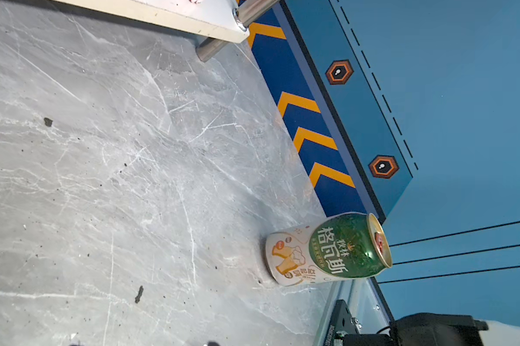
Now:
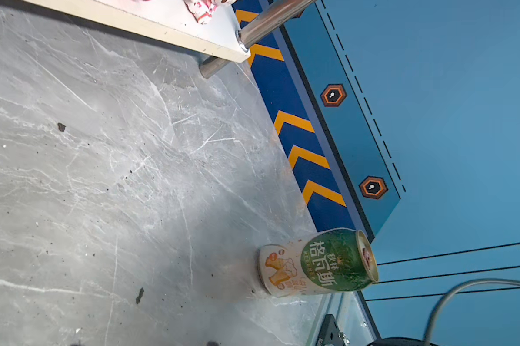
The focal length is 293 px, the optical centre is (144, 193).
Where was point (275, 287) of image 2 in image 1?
[283, 276]
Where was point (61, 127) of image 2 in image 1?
[48, 122]
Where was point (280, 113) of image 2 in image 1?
[284, 94]
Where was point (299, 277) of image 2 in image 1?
[307, 265]
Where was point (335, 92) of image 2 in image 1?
[341, 69]
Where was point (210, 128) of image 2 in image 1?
[209, 114]
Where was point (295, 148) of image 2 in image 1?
[300, 130]
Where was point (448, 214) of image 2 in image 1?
[464, 191]
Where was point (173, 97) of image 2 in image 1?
[169, 83]
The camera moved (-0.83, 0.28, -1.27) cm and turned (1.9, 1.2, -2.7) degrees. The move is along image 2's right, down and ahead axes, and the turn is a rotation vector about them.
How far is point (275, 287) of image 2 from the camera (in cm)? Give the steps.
Match in image 1: (283, 276)
Lens distortion: small, but non-square pixels can throw off triangulation
Estimated depth ≈ 36.1 cm
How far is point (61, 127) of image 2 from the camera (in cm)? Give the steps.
Match in image 1: (48, 122)
Lens distortion: small
With the camera's turn undone = (48, 122) rotated by (-1.9, -1.2, 2.7) degrees = (45, 127)
Shift in x = 45 - 61 = -16 px
Pixels from centre = 45 - 144 = -99 px
Depth = (focal length × move right - pixels from centre × move ahead) / shift = (293 × (-0.83) - (-99) × (-1.27)) / (-16) = (-243.19 - 125.73) / (-16) = -368.92 / (-16) = 23.1 cm
